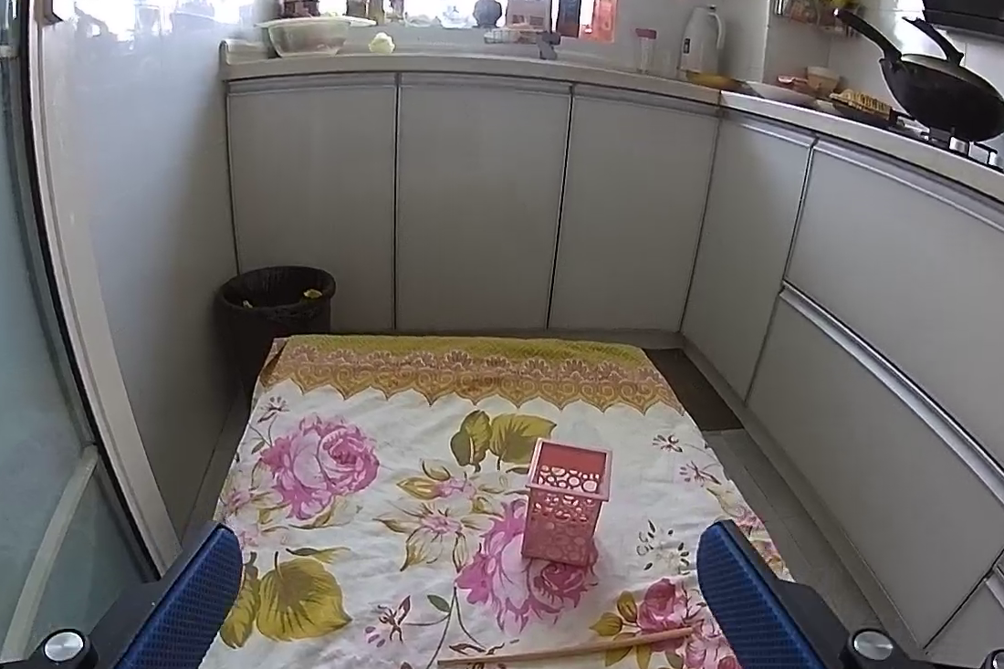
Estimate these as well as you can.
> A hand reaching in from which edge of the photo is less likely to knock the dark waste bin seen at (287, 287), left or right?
right
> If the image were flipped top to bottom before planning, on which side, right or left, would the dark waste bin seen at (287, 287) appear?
left
